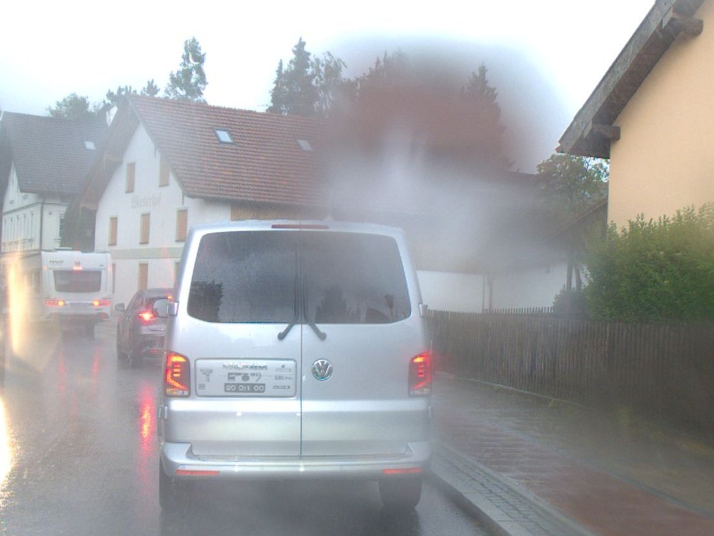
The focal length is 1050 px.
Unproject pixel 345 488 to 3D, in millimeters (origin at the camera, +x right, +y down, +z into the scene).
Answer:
(-73, 1309, 6543)

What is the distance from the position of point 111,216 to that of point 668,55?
36.6m

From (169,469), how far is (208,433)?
1.08 ft

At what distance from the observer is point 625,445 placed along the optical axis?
36.0 ft

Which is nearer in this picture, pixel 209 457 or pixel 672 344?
pixel 209 457

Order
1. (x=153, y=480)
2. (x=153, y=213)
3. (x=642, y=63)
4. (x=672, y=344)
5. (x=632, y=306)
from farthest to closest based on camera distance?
1. (x=153, y=213)
2. (x=642, y=63)
3. (x=632, y=306)
4. (x=672, y=344)
5. (x=153, y=480)

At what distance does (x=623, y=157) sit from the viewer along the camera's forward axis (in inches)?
703

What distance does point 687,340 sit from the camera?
34.7 feet

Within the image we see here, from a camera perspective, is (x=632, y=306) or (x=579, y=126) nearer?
(x=632, y=306)

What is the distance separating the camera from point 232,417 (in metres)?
6.56

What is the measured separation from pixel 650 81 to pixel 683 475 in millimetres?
10265

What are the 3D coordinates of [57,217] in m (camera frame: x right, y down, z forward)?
(-18.49, -2.97, 64.34)

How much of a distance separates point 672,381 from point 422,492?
505cm

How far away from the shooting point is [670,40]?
16771 mm

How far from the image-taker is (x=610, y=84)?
17232mm

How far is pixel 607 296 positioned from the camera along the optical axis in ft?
41.1

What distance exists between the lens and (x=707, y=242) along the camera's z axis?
1028cm

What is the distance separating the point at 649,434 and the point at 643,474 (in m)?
2.62

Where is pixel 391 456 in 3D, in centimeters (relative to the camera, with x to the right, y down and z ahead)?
(22, 113, 665)

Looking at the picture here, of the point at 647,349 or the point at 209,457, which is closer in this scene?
the point at 209,457

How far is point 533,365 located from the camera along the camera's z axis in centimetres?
1447

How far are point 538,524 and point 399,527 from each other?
86 cm

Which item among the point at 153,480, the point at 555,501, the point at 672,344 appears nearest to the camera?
the point at 153,480
